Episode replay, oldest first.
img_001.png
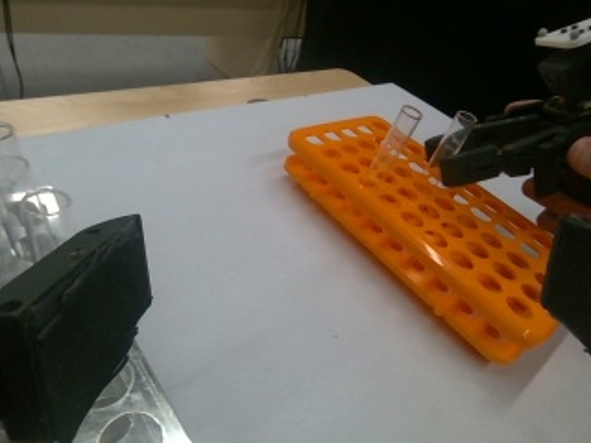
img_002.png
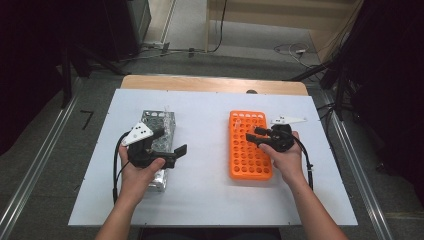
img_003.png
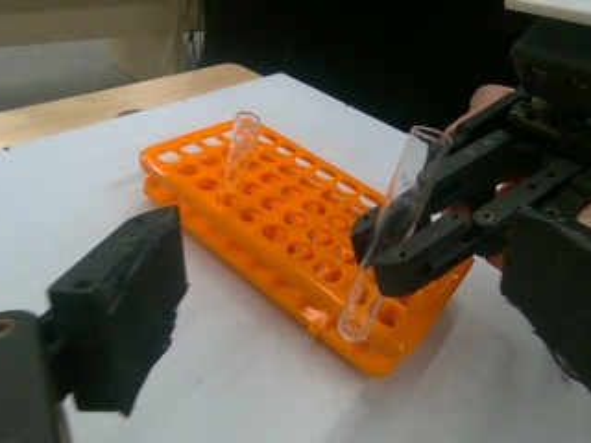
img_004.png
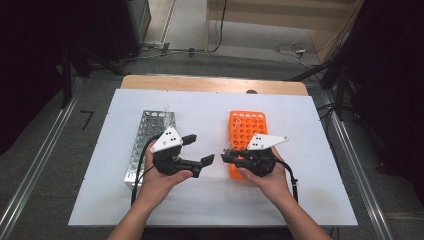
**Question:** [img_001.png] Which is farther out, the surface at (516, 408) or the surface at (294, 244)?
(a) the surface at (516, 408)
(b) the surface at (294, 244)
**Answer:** (b)

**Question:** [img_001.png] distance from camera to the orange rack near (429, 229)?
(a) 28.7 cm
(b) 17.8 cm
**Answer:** (a)

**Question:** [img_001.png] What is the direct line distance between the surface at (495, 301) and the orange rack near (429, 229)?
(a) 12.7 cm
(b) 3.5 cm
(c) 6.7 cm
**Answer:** (c)

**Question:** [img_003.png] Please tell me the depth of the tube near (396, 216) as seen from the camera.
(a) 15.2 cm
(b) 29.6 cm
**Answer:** (a)

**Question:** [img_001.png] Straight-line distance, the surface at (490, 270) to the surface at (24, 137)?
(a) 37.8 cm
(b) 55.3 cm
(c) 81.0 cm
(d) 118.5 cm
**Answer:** (a)

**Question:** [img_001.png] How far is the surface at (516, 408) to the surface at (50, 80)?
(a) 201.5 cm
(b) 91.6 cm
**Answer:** (a)

